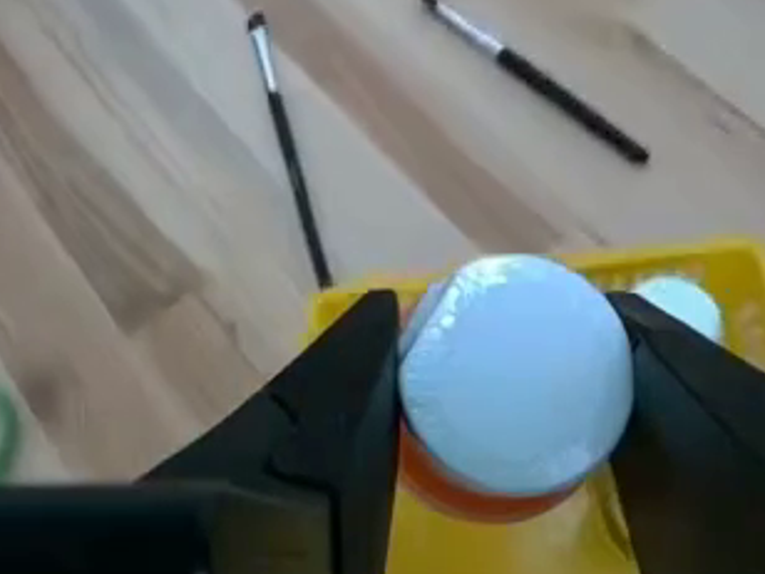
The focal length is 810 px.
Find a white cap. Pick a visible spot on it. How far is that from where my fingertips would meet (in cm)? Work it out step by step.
Where the fingertips would meet: at (505, 324), depth ≈ 10.9 cm
White cap: at (512, 346), depth ≈ 8.9 cm
Forward = object depth - fingertip depth = 8.9 - 10.9 = -2.0 cm
Right of the fingertips ≈ -0.1 cm
Down from the fingertips ≈ -0.1 cm
Total distance = √(forward² + right² + down²) = √((-2.0)² + (-0.1)² + (-0.1)²) = 2.0 cm
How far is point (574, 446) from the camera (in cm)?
8.5
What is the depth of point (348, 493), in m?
0.066
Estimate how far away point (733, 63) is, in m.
0.369
